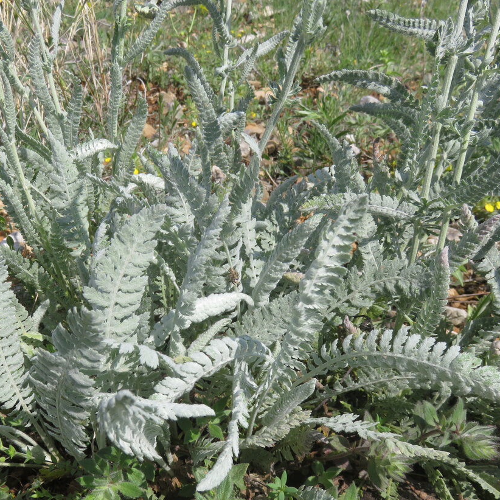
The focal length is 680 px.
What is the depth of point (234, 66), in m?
0.474
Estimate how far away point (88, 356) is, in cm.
35.4
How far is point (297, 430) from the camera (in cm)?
42.8
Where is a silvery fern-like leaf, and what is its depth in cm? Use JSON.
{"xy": [319, 286], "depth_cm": 37.3}
